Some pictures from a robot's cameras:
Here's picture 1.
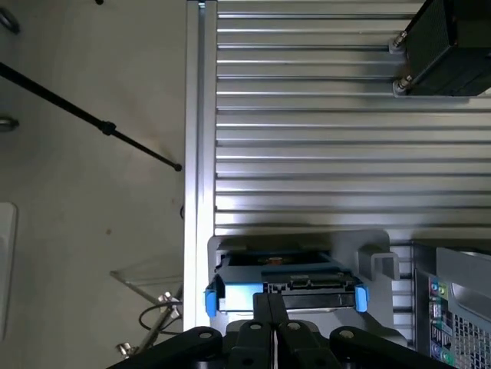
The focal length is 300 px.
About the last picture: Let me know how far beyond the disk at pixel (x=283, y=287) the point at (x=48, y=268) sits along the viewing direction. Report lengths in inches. 39.5
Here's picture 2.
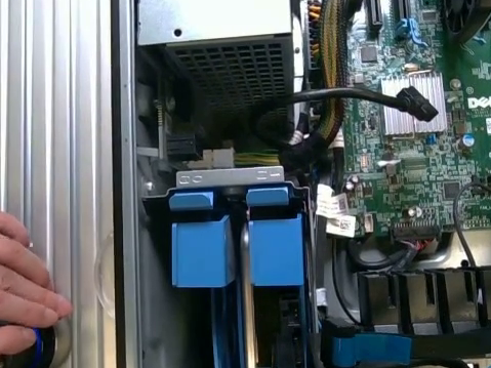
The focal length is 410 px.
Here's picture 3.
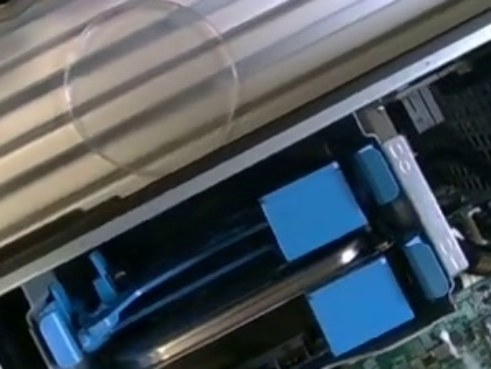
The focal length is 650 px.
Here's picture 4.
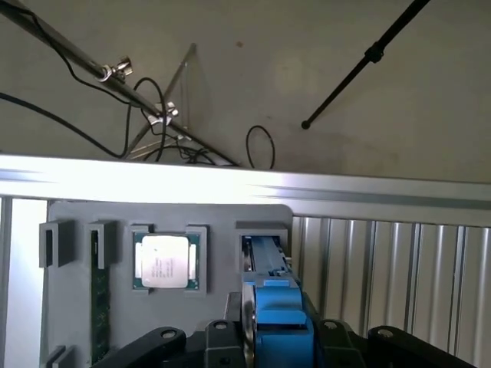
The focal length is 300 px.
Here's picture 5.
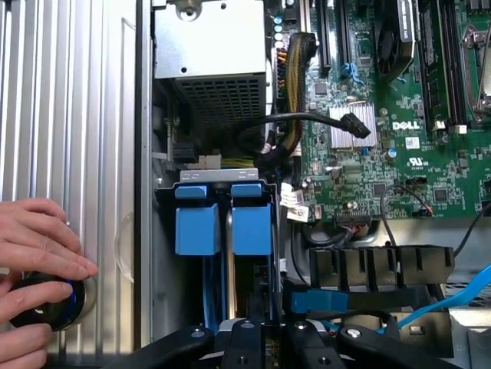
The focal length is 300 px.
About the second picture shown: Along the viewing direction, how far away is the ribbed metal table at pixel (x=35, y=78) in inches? 14.4
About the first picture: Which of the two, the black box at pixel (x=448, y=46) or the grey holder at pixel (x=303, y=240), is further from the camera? grey holder
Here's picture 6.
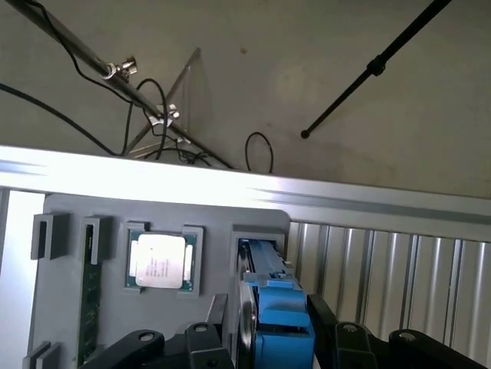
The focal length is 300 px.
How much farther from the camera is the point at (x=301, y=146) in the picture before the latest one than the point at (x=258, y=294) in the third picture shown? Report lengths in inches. 4.1
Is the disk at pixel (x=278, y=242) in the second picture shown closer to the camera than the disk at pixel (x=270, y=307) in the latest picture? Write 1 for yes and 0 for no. 0
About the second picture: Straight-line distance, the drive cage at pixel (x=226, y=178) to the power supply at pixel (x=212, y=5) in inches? 2.8
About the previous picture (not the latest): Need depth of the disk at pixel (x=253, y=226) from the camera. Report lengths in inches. 6.6
